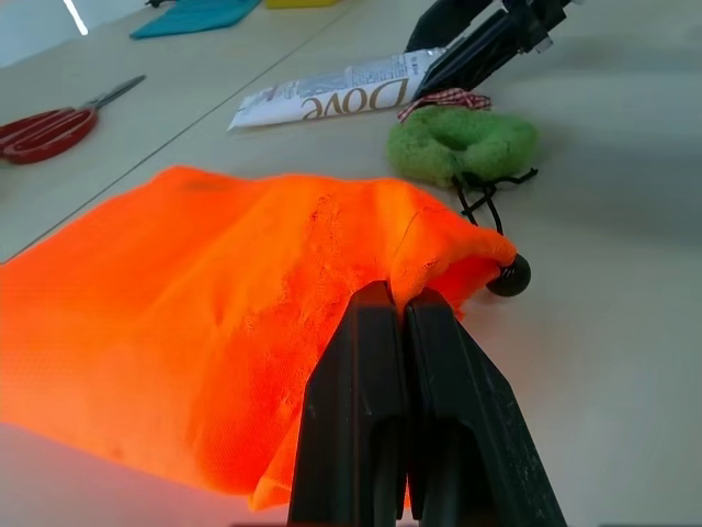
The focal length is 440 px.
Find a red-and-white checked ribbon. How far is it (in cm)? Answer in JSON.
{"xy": [454, 96], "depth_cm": 24.5}
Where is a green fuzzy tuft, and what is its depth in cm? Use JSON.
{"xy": [442, 142], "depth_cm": 23.6}
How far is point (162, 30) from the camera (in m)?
0.560
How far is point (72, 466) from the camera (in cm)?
14.0
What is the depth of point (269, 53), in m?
0.441
